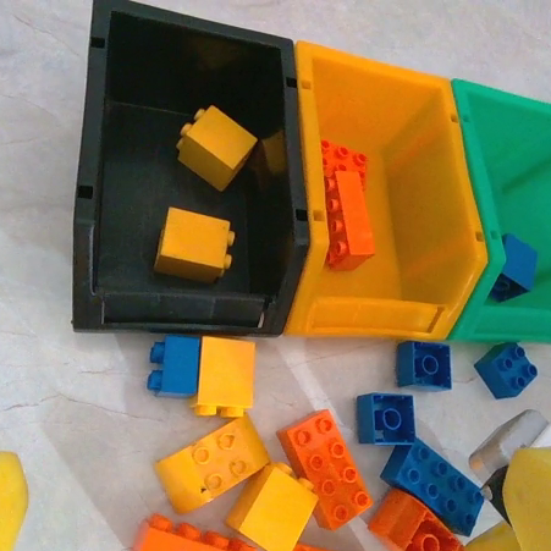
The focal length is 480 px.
- So, the orange-yellow bin @ (x=394, y=115) or the long orange brick @ (x=405, y=524), which would you say is closer to the gripper's fingertips?
1. the long orange brick
2. the orange-yellow bin
- 1
- Choose right or left: where is the orange-yellow bin @ (x=394, y=115) relative to the yellow brick @ (x=214, y=145) in the photo?
1. left
2. right
- 2
- Image-space vertical direction needed to move the yellow brick @ (x=214, y=145) onto the long orange brick @ (x=405, y=524): up or down?
1. down
2. up
- 1
